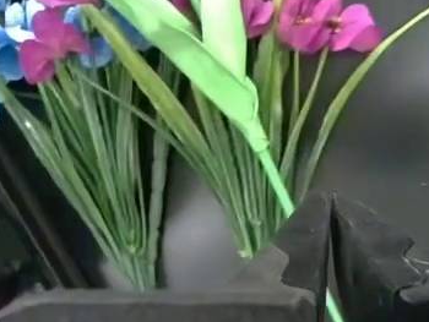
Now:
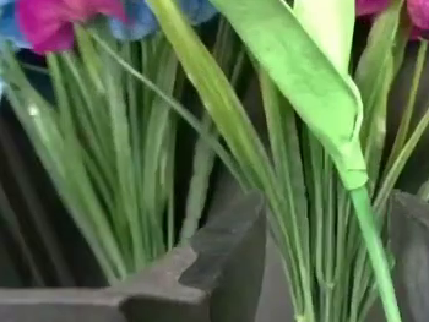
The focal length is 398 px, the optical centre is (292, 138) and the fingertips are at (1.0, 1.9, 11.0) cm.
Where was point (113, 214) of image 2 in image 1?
[97, 196]
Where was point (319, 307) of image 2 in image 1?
[254, 241]
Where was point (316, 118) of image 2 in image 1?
[227, 107]
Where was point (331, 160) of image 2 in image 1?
[242, 134]
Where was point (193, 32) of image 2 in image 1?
[141, 57]
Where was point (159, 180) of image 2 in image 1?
[129, 167]
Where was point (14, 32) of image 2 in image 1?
[7, 69]
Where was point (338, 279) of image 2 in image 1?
[264, 216]
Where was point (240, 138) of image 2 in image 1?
[183, 128]
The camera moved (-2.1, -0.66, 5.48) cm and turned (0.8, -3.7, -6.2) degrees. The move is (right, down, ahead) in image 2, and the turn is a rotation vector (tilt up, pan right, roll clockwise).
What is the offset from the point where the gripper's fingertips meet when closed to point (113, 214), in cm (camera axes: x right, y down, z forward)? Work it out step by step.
Match in image 1: (97, 196)
Lens distortion: small
Corrected for the turn = (97, 196) rotated by (-0.8, 3.7, 6.2) degrees = (122, 180)
Shift in y = 180 - 214 = -34 px
Pixels from centre = 180 - 138 = 42 px
Depth = (focal length * move down - pixels from centre * move ahead) / shift = (398 * (-0.66) - 42 * 5.48) / (-34) = (-262.68 - 230.16) / (-34) = -492.84 / (-34) = 14.5 cm
Right of the camera = (x - centre x) * depth / focal length = (113 - 292) * 14.5 / 398 = -6.5 cm
Down from the camera = (y - centre y) * depth / focal length = (214 - 138) * 14.5 / 398 = 2.8 cm
From the fingertips = (right, down, depth) - fingertips = (-6.5, 2.8, 14.5) - (1.0, 1.9, 11.0) = (-7.5, 0.9, 3.5) cm
Between the fingers? no
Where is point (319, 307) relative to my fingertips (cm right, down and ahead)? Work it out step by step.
Match in image 1: (254, 241)
Lens distortion: small
Corrected for the turn = (254, 241) rotated by (-0.8, 3.7, 6.2) degrees = (269, 243)
Shift in y = 243 - 307 = -64 px
Pixels from centre = 243 - 138 = 105 px
Depth = (focal length * move down - pixels from centre * move ahead) / shift = (398 * (-0.66) - 105 * 5.48) / (-64) = (-262.68 - 575.4) / (-64) = -838.08 / (-64) = 13.1 cm
Right of the camera = (x - centre x) * depth / focal length = (319 - 292) * 13.1 / 398 = 0.9 cm
Down from the camera = (y - centre y) * depth / focal length = (307 - 138) * 13.1 / 398 = 5.6 cm
From the fingertips = (right, down, depth) - fingertips = (0.9, 5.6, 13.1) - (1.0, 1.9, 11.0) = (-0.1, 3.7, 2.1) cm
Between the fingers? no
